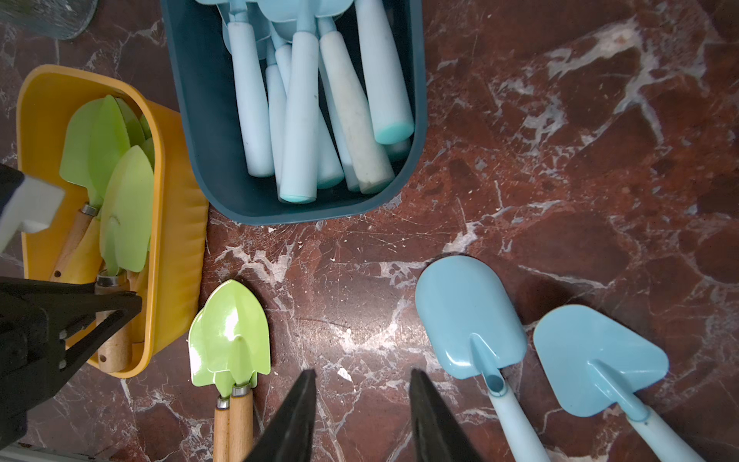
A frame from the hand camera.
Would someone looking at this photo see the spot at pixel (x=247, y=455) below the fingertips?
Yes.
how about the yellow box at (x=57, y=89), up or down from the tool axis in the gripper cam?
Direction: up.
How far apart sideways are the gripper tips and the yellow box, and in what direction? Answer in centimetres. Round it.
26 cm left.
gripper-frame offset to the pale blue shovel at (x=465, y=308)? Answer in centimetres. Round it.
Shift 8 cm right, 5 cm down and 9 cm forward.
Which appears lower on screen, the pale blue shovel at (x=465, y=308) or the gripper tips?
The gripper tips are lower in the picture.
